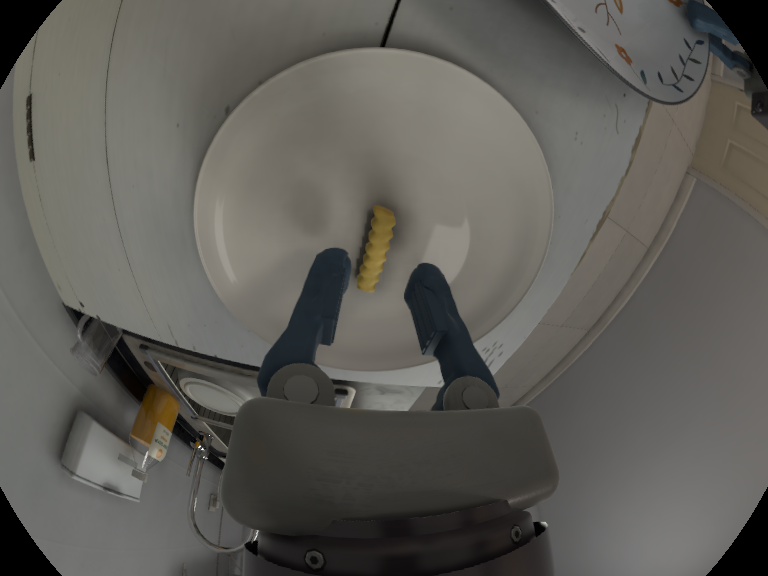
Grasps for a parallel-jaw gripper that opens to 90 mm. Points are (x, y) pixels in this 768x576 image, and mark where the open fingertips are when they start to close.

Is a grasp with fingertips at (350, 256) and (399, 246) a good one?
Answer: No

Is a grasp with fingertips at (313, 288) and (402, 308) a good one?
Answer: No

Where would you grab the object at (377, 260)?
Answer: [[353, 243], [397, 254]]

